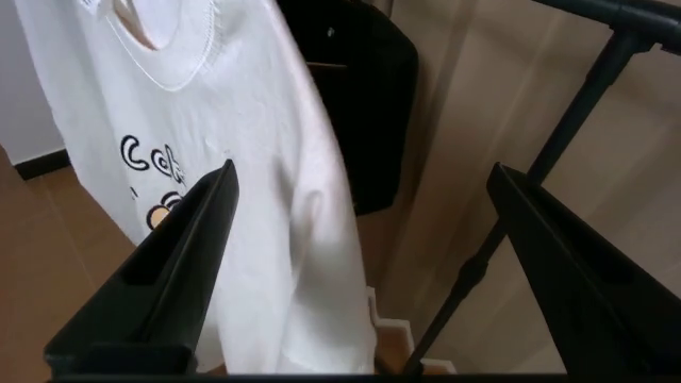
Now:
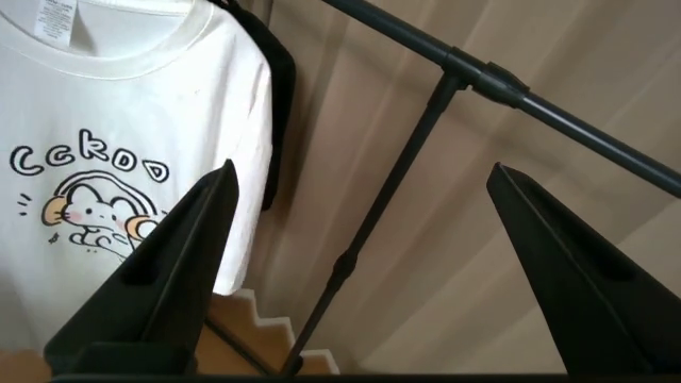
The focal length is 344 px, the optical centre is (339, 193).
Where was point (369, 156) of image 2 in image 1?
[503, 150]
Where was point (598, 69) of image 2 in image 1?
out of view
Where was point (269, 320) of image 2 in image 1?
[388, 321]
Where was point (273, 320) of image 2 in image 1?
[393, 322]
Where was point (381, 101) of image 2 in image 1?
[519, 85]
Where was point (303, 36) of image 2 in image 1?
[427, 24]
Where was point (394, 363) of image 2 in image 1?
out of view
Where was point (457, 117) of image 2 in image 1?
[626, 95]
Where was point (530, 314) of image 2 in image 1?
out of view
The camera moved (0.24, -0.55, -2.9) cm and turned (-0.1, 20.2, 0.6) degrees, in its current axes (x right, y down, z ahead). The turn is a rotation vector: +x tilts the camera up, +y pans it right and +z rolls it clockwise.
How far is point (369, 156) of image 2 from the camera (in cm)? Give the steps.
Same point in image 1: (503, 150)
Lens distortion: small
Corrected for the turn = (503, 150) rotated by (0.1, -20.2, -0.6) degrees = (370, 152)
Disparity in y = 152 - 156 = -4 px, too small to triangulate
Depth ≈ 77.3 cm
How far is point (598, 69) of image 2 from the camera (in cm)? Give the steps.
Same point in image 1: out of view, so can't triangulate
Depth ≈ 48.7 cm
